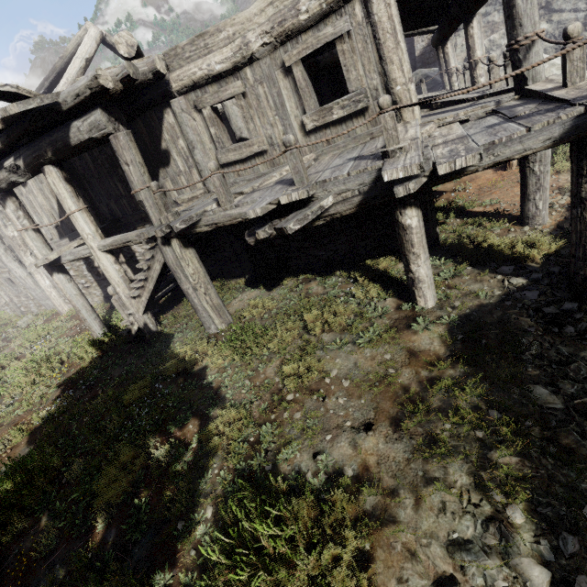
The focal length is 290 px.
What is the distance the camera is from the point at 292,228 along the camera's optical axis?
4.41 m

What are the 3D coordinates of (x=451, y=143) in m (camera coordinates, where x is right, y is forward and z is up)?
(2.36, 4.38, 2.24)

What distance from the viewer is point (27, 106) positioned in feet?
15.8

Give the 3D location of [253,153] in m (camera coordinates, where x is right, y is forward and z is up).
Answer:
(-0.95, 6.99, 3.33)

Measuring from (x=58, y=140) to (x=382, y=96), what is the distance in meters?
6.21

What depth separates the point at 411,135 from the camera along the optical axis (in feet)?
15.8

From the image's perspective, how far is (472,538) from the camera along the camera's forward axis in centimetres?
265

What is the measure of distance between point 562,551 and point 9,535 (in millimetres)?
7213

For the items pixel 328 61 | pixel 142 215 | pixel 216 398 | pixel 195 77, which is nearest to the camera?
pixel 216 398

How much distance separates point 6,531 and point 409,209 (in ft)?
26.8

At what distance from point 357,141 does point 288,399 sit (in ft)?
17.5

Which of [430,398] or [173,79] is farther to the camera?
[173,79]

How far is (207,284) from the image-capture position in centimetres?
681

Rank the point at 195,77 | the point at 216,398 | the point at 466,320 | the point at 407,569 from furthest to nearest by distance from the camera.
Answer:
1. the point at 195,77
2. the point at 216,398
3. the point at 466,320
4. the point at 407,569

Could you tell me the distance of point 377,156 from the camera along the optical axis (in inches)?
185

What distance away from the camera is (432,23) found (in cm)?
1094

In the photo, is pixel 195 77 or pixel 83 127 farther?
pixel 195 77

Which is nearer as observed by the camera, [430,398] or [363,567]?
[363,567]

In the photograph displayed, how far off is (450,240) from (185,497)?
6.92m

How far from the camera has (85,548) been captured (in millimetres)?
3967

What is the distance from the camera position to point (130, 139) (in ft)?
18.6

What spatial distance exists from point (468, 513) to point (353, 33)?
7.32 meters

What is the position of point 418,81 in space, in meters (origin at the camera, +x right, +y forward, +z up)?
(8.43, 19.77, 14.30)
